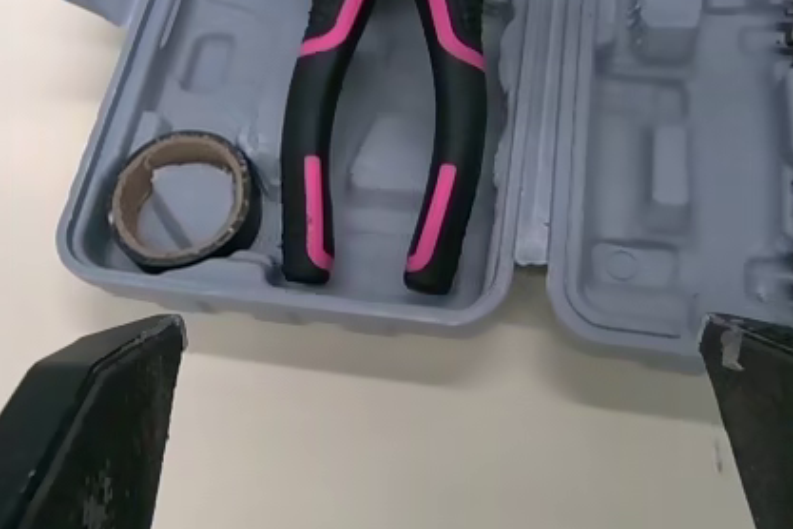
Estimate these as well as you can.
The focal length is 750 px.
**Question:** Is the gripper opening of 100 millimeters wide enough to fit around the tape roll at (183, 149)?
a: No b: Yes
**Answer:** b

**Question:** Is it left or right that the tape roll at (183, 149) needs to move in order to be horizontally centred in the image?
a: left b: right
**Answer:** b

